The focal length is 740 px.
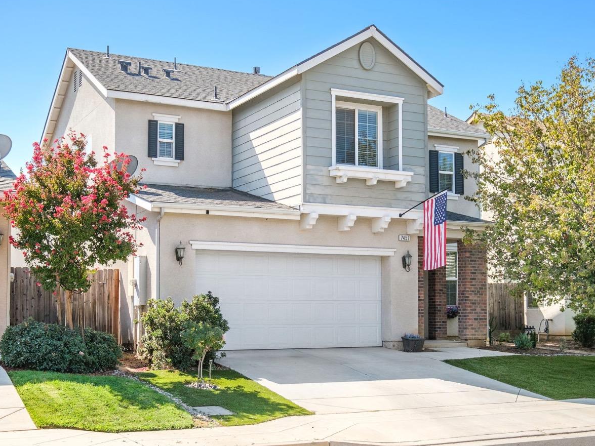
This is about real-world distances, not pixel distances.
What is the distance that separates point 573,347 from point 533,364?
5071 mm

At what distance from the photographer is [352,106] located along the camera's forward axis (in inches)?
723

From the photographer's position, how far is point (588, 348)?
69.3 ft

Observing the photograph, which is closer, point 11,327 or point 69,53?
point 11,327

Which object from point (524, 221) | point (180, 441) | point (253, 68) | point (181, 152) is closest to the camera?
point (180, 441)

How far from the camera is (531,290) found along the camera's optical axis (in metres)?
16.7

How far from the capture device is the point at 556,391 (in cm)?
1432

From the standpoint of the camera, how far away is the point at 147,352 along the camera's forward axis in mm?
14829

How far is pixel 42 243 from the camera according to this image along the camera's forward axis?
13.7 meters

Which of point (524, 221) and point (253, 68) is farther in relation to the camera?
point (253, 68)

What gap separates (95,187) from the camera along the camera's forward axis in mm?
13869

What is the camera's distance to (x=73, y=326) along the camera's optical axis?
16.0m

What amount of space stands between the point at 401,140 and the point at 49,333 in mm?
9495

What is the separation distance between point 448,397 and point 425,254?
402 centimetres

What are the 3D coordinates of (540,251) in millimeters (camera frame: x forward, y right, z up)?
(16474, 5450, -646)

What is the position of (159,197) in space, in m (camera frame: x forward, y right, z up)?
(16.39, -3.06, 0.58)

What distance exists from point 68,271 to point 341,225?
6763 millimetres

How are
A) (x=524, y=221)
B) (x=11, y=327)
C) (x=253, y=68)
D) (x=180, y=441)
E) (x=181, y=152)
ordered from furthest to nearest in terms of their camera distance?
(x=253, y=68) → (x=181, y=152) → (x=524, y=221) → (x=11, y=327) → (x=180, y=441)

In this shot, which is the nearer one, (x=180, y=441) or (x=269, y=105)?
(x=180, y=441)

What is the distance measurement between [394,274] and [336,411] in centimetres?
725

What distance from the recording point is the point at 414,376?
14988 mm

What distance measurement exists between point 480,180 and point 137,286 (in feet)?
37.8

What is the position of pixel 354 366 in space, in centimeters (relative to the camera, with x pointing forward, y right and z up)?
(1558, 121, -304)
